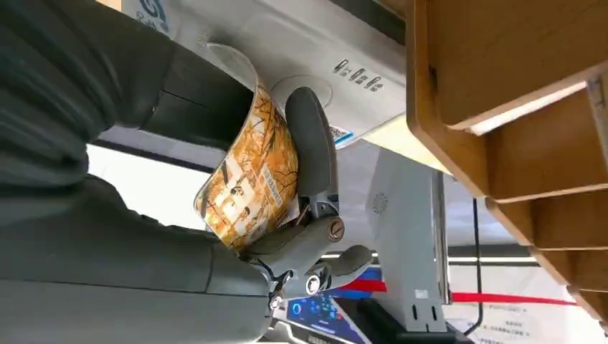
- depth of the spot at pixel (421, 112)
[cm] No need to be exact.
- around 8 centimetres
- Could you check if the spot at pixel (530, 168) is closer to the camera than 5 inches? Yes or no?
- yes
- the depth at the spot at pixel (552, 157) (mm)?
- around 78 millimetres
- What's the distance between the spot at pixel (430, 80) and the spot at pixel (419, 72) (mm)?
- around 4 millimetres
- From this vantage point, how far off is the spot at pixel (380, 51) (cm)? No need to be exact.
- around 12 centimetres
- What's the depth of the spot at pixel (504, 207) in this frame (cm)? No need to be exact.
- around 9 centimetres
